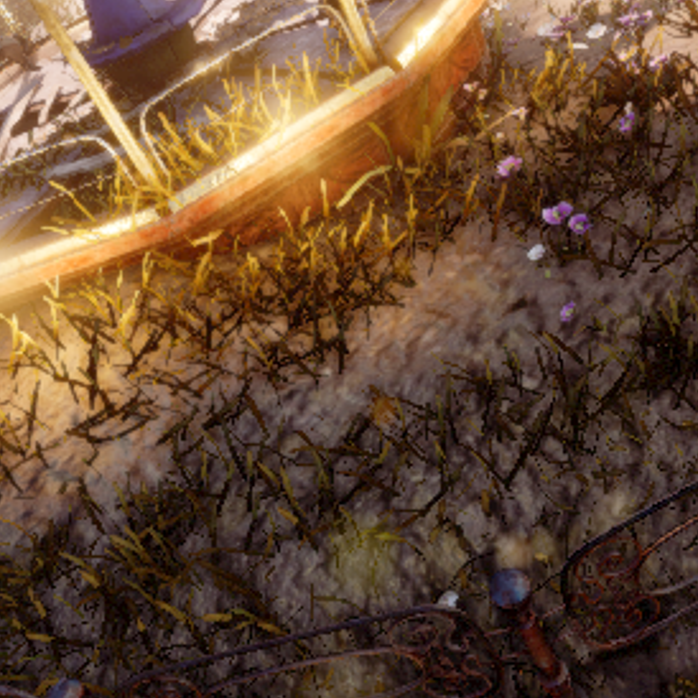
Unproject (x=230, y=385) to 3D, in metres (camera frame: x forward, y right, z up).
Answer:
(5.45, -0.77, -0.23)

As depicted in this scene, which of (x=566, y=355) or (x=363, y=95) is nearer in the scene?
(x=566, y=355)

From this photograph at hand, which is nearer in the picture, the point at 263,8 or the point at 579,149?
the point at 579,149

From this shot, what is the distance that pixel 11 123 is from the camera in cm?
953

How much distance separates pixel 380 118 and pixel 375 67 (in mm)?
401

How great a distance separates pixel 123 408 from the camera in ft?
17.2

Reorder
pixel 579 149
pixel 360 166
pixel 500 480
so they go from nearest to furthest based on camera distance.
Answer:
1. pixel 500 480
2. pixel 579 149
3. pixel 360 166

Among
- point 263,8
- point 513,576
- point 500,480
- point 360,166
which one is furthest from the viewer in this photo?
point 263,8

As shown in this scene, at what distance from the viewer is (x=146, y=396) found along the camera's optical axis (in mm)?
5384

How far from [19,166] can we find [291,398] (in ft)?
15.5

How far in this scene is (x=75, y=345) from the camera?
19.4 ft

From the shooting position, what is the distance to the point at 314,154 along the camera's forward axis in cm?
626

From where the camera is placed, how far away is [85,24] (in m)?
11.9

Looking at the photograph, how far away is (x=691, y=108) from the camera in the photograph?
5.81m

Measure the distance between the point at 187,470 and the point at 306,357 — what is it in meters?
1.19

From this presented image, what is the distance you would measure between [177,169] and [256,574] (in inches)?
124

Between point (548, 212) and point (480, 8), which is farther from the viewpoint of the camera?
point (480, 8)

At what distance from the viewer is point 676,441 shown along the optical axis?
13.2ft

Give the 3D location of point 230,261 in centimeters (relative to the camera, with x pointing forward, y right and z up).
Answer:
(651, -92, 71)

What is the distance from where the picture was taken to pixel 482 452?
4.34 m

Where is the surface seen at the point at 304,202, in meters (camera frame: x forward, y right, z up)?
(6.71, -0.35, 1.22)

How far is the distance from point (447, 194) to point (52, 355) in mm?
3117

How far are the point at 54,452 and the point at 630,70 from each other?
5.17 m
